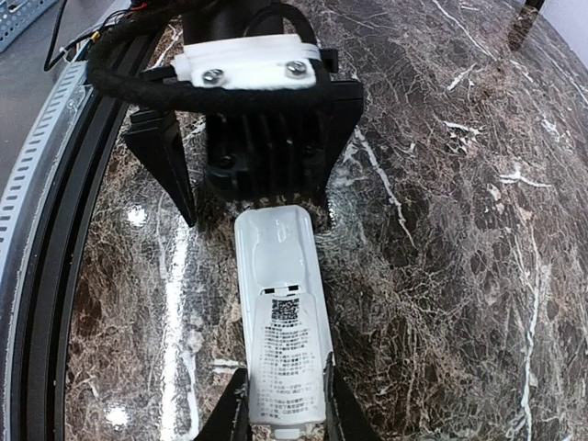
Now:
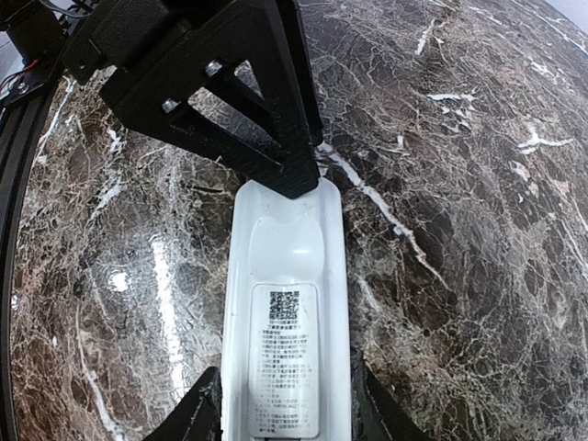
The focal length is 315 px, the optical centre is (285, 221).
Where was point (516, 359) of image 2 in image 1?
[449, 309]
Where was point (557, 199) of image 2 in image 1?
[517, 221]
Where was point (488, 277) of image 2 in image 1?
[443, 249]
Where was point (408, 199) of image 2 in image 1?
[404, 184]
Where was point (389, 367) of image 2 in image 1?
[362, 279]
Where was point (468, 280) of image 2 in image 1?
[428, 246]
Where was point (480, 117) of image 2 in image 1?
[477, 147]
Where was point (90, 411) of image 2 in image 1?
[152, 263]
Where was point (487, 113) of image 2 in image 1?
[485, 146]
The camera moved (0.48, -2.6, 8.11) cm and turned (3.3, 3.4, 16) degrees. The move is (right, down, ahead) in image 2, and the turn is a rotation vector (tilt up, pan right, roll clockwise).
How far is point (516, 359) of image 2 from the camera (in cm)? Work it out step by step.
Match in image 1: (449, 309)
Lens distortion: too large to triangulate
Estimated depth ≈ 11.1 cm
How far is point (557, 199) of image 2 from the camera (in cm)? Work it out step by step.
Match in image 1: (517, 221)
Lens distortion: too large to triangulate
Estimated depth ≈ 14.6 cm
